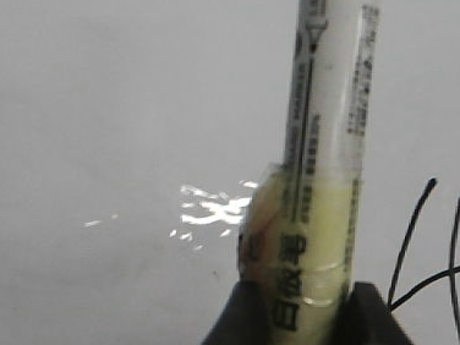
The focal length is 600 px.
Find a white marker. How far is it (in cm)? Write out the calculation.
Position in the image: (299, 231)
Endpoints: (257, 190), (357, 202)
Span in the image = √((357 − 257)² + (202 − 190)²) = 101 px
Actual span ≈ 2.0 cm
Depth = focal length × actual span ÷ span in the image = 600 × 2.0 ÷ 101 = 11.9 cm
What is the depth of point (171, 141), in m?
0.220
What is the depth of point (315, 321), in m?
0.110
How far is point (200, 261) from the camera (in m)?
0.224
